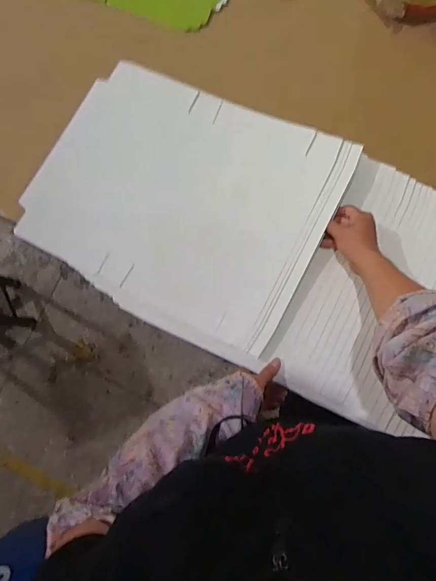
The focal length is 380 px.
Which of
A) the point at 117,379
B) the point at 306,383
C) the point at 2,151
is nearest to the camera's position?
the point at 306,383

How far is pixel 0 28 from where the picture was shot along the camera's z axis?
90.8 cm

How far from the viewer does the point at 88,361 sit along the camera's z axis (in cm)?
145.0

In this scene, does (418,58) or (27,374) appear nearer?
(418,58)

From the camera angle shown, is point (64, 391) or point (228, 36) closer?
point (228, 36)

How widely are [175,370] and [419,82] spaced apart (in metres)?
1.111

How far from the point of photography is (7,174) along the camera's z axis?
932mm

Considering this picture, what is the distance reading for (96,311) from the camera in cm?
145.2

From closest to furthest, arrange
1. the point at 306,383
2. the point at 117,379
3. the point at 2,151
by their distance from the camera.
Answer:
the point at 306,383, the point at 2,151, the point at 117,379

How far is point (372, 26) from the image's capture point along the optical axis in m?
0.781

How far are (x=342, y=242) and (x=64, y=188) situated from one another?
49.8 cm

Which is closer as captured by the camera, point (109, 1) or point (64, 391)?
point (109, 1)

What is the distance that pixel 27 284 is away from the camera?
1.545 m

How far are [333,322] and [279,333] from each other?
8.8 cm

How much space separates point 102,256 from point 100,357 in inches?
34.80

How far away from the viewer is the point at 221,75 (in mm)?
815

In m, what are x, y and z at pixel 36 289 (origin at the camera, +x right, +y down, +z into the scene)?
(-0.718, -0.005, 1.514)

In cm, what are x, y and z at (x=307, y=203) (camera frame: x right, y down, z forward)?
(14.7, -14.2, 62.5)

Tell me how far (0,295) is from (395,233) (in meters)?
1.415

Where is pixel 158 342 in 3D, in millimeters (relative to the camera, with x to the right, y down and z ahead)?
(-219, 192, 1414)

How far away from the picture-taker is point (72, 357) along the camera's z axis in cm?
145.6

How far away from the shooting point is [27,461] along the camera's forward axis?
57.99 inches

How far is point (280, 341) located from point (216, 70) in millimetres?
591
